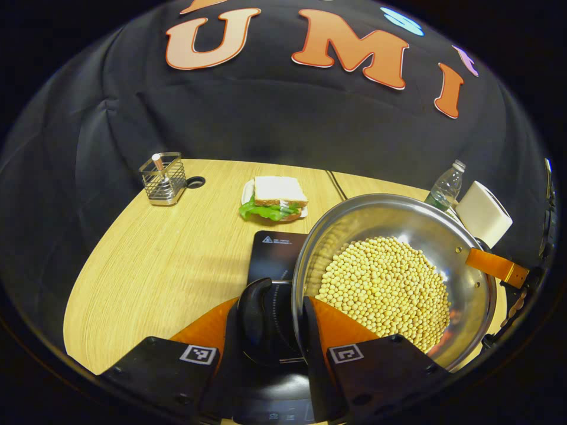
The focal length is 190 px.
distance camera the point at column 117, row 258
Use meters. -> 0.235 m
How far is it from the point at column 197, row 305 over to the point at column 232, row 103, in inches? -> 22.0 in
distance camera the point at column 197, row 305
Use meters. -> 0.216 m
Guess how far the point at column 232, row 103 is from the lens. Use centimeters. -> 44.4 cm
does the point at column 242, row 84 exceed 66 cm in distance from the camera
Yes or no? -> no
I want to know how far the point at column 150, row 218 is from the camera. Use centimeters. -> 33.3 cm
